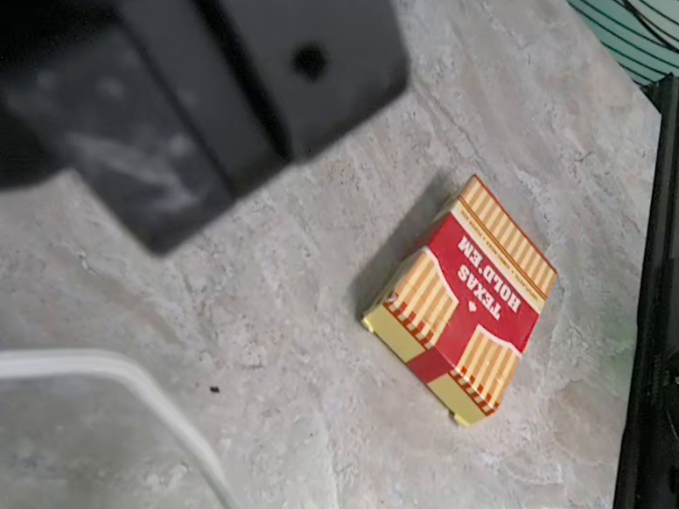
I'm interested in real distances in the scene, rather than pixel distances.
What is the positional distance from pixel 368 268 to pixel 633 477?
18.5cm

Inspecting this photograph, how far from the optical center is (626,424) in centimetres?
30.9

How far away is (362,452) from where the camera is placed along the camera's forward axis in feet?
0.738

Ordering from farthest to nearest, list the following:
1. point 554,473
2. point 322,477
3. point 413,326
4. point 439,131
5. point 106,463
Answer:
point 439,131
point 554,473
point 413,326
point 322,477
point 106,463

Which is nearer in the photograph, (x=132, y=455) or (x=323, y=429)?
(x=132, y=455)

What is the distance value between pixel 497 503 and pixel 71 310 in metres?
0.179

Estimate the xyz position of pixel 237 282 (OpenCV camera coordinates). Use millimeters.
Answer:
(-35, 10, 227)

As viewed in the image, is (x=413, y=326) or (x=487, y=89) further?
(x=487, y=89)

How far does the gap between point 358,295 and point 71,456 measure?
4.51 inches

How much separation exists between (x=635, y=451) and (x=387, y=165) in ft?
0.659

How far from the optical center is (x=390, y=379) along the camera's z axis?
0.243 metres

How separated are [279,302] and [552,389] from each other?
151 millimetres

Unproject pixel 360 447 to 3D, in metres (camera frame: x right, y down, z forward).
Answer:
(0.010, 0.070, 0.225)

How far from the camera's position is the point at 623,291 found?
35.3 cm

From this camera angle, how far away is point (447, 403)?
0.249 metres

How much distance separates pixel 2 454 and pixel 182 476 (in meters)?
0.047

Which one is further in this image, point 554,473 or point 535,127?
point 535,127

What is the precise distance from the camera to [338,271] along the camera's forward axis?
250 millimetres

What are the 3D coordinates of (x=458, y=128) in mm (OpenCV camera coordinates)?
(68, -65, 325)

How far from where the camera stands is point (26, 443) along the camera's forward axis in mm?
179

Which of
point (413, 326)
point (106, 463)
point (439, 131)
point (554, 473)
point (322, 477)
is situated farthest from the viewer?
point (439, 131)

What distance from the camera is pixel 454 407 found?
0.248 m

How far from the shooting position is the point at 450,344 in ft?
0.783
